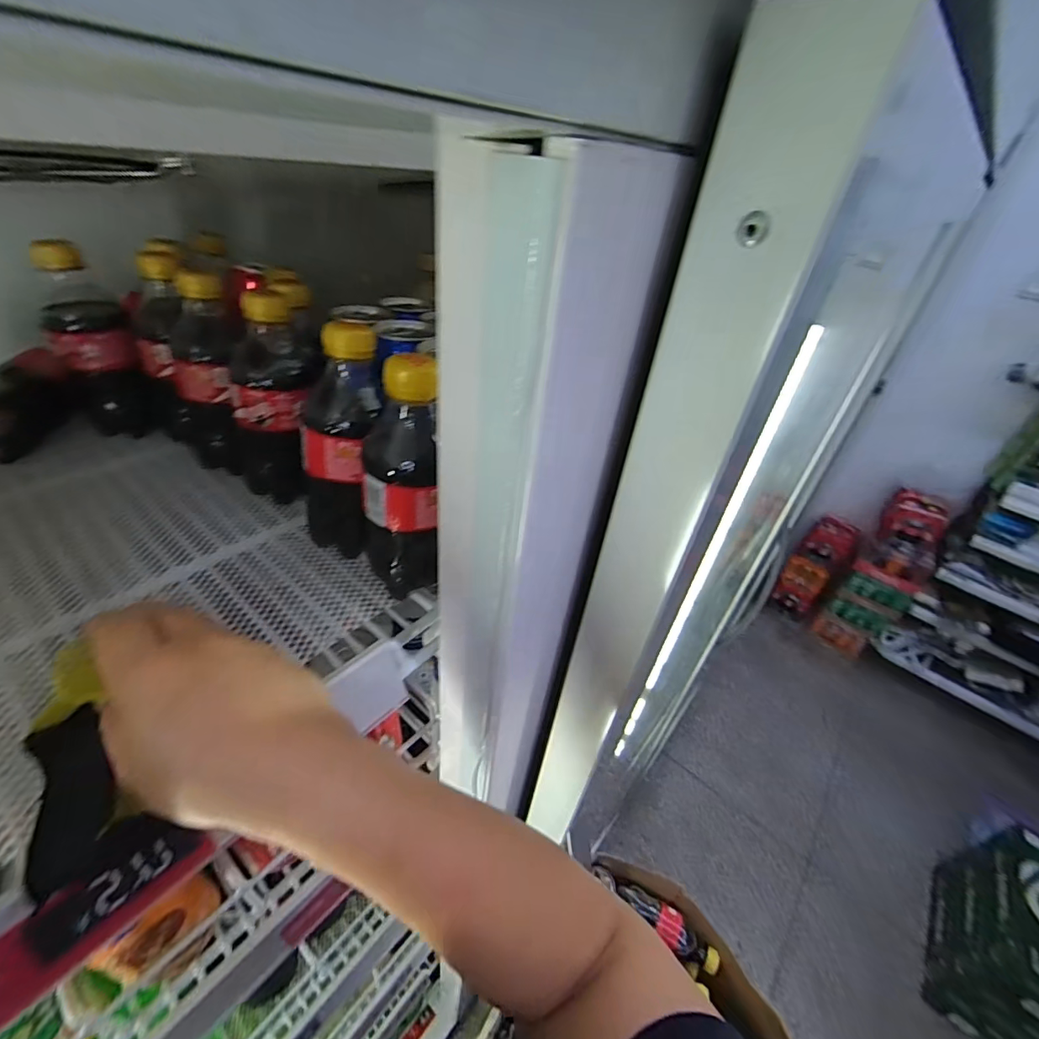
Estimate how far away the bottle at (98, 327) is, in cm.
41.6
